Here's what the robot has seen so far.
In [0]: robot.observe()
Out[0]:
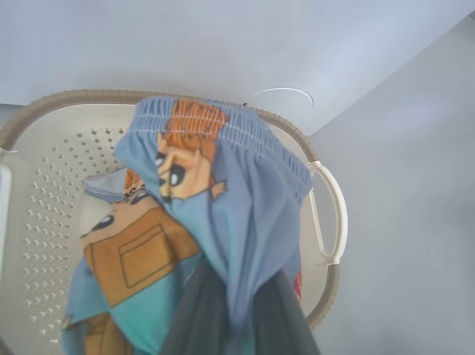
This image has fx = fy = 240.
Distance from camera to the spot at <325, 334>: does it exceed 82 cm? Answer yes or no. no
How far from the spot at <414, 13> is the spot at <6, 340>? The real-world distance between the spot at <6, 340> and the spot at <414, 13> is approximately 39.7 cm.
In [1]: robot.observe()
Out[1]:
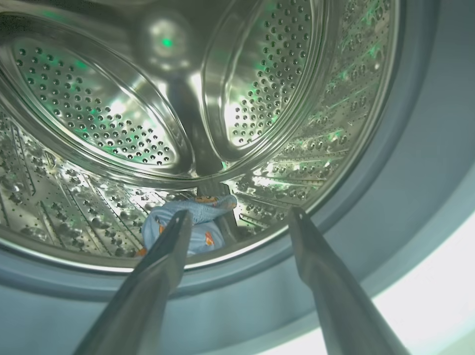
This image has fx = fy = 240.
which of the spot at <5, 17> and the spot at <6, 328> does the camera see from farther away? Out of the spot at <5, 17> and the spot at <6, 328>, the one further from the camera is the spot at <5, 17>.
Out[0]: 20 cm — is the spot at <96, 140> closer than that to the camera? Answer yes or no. no
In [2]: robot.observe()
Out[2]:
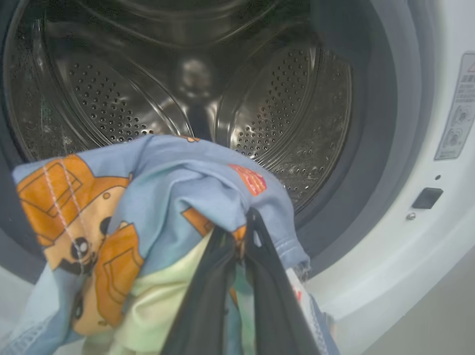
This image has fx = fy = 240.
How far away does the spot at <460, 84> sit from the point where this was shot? The distance from the camera to the spot at <460, 84> is 14.7 cm.
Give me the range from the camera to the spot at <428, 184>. The distance between the lens and the spot at <428, 184> is 19.9 cm.
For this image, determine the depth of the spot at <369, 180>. The range from the camera to the spot at <369, 180> is 18.8 cm.
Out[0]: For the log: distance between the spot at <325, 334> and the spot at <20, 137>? Straight-line distance, the spot at <325, 334> to the spot at <20, 137>: 42.4 cm.
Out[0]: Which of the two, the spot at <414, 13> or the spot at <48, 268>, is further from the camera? Of the spot at <414, 13> and the spot at <48, 268>, the one sitting further away is the spot at <48, 268>.
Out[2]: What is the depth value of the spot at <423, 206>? The estimated depth of the spot at <423, 206> from the camera is 21.1 cm.
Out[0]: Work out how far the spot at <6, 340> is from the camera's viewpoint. From where the picture was taken, the spot at <6, 340> is about 15.4 cm away.
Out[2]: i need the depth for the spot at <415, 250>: The spot at <415, 250> appears at a camera distance of 23.5 cm.
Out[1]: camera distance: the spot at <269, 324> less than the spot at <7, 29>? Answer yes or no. yes
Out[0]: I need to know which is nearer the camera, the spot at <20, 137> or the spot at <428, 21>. Between the spot at <20, 137> and the spot at <428, 21>, the lens is nearest to the spot at <20, 137>.
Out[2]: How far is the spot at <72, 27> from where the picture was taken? The scene depth at the spot at <72, 27> is 34.4 cm.
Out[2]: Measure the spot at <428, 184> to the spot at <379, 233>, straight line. From the spot at <428, 184> to the spot at <379, 233> it is 6.1 cm.
